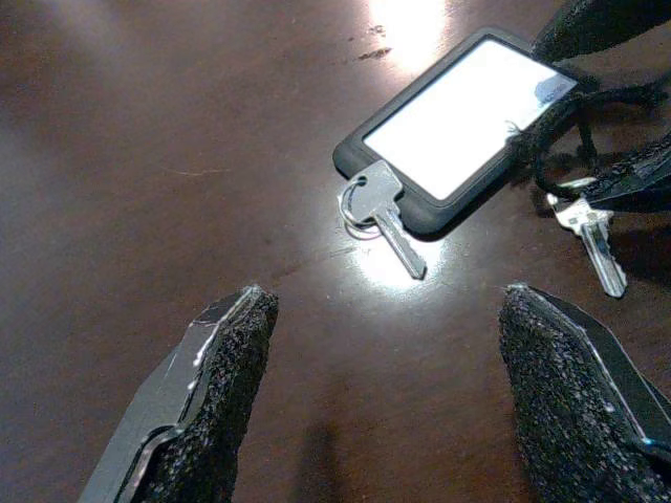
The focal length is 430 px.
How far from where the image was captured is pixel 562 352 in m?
0.080

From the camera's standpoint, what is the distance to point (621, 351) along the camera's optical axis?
0.248ft

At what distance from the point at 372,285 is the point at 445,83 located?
0.374 feet

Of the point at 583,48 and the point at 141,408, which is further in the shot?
the point at 583,48

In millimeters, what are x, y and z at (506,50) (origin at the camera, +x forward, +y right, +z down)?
(217, 87, -102)

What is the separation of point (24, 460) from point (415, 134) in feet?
0.778

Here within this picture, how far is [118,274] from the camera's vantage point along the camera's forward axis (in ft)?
0.736

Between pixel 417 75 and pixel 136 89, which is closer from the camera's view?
pixel 417 75

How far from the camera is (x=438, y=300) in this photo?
17.2cm

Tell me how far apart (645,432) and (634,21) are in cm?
16.8

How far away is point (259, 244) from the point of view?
0.209 meters

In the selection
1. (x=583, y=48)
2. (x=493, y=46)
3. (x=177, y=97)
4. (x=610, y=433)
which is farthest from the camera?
(x=177, y=97)

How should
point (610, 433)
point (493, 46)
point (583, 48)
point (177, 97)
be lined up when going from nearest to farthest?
point (610, 433)
point (583, 48)
point (493, 46)
point (177, 97)

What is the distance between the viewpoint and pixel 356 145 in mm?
215

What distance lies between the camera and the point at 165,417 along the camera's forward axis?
2.64 inches

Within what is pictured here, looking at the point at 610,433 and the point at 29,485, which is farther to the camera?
the point at 29,485

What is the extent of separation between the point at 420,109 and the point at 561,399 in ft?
0.552

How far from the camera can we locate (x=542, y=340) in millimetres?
87

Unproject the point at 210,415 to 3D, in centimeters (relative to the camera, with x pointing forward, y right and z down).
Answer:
(7.1, -2.1, 2.8)

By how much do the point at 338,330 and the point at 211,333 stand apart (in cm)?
10.0

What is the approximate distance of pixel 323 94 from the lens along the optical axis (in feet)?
0.798

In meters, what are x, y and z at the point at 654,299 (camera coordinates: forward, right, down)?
(0.154, 0.116, 0.018)

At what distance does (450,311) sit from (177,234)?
5.71 inches
